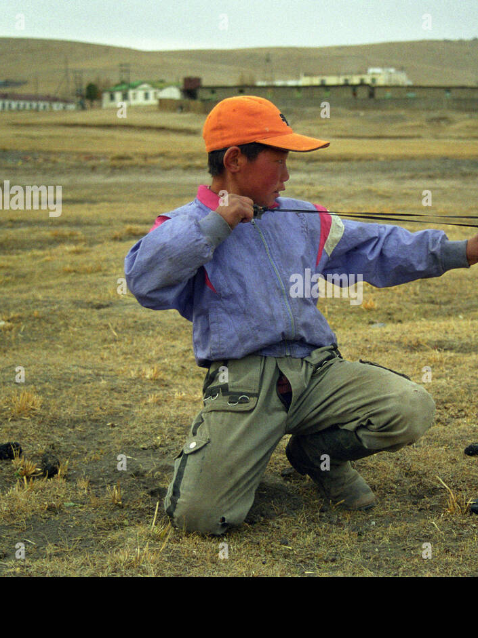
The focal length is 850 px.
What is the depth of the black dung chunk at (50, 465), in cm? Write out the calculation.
Endpoints: (49, 452), (49, 478)
Actual size ≈ 14.2 cm
Size in pixels = 478 - 452 = 26 px
Depth = focal length × actual size / size in pixels = 850 × 14.2 / 26 = 464.2 cm
